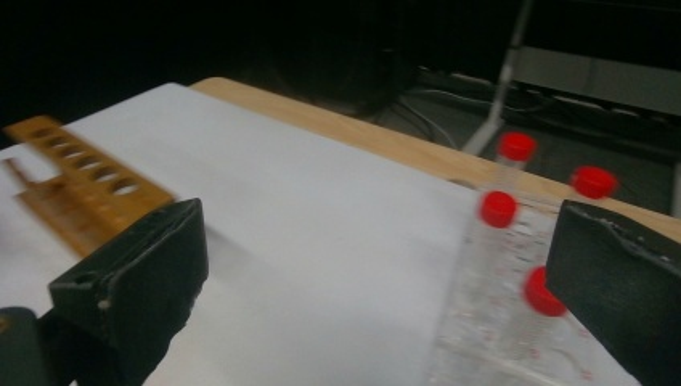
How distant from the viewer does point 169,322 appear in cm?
7.0

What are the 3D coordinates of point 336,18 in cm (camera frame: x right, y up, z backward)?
(-1.5, 74.4, -148.8)

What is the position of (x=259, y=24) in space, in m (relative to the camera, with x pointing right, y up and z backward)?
(-0.371, 0.772, -1.603)

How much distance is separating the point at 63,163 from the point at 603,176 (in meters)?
0.417

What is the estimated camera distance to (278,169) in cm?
43.7

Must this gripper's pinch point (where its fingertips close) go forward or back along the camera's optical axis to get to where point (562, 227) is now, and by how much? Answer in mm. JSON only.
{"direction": "back", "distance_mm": 31}

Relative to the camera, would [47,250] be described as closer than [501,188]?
No

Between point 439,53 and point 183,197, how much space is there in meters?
2.046

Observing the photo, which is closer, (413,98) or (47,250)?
(47,250)

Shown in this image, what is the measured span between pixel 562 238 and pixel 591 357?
24.4 centimetres

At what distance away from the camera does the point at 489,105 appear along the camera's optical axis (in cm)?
186.3

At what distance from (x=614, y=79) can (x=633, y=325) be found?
5.501 ft

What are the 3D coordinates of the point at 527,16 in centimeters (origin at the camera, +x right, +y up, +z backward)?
(74.1, 69.3, -136.8)

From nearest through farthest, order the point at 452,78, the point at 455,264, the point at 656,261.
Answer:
the point at 656,261
the point at 455,264
the point at 452,78

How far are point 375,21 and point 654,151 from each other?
4.421 feet

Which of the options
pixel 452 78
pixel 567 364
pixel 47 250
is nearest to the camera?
pixel 567 364

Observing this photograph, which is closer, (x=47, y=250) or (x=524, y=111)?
(x=47, y=250)

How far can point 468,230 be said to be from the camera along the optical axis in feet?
1.153

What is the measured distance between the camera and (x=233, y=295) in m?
0.302

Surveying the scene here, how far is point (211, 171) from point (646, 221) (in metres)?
0.507

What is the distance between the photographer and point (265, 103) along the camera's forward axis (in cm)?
62.1

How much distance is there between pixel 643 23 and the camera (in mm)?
1457

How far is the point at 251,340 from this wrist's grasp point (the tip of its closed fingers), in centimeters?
20.5

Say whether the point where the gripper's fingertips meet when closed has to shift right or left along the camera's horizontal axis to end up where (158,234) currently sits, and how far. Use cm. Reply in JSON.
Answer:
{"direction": "left", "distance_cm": 4.5}

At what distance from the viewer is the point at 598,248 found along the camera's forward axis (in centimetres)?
7.3

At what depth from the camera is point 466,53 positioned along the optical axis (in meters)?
2.022

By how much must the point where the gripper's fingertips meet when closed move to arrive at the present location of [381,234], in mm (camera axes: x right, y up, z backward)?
(33, -35, -239)
